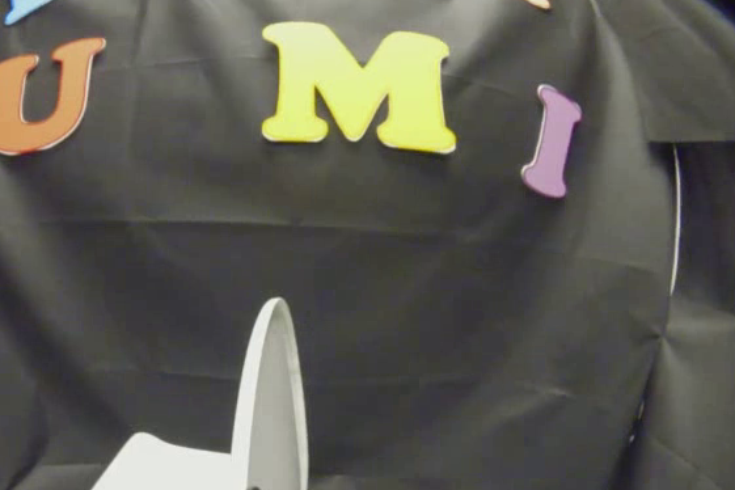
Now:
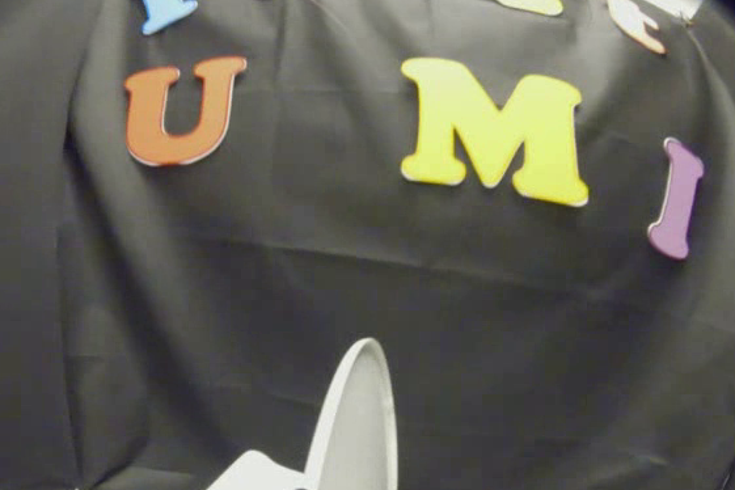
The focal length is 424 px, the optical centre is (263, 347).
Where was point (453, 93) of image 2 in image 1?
[315, 53]
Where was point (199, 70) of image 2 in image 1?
[58, 53]
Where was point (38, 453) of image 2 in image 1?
out of view
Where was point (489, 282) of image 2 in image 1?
[360, 234]
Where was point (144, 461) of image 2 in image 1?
[49, 458]
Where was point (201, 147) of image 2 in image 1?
[59, 130]
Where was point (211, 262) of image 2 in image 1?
[77, 245]
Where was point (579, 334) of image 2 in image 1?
[462, 278]
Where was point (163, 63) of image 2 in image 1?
[22, 51]
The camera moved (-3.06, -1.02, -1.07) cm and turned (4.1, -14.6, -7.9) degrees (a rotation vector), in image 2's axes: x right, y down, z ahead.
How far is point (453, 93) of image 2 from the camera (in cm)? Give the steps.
In image 1: (315, 53)
Lens distortion: too large to triangulate
Depth by eye ≈ 63.6 cm
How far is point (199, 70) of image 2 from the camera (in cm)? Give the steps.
In image 1: (58, 53)
Lens distortion: too large to triangulate
Depth by eye ≈ 79.1 cm
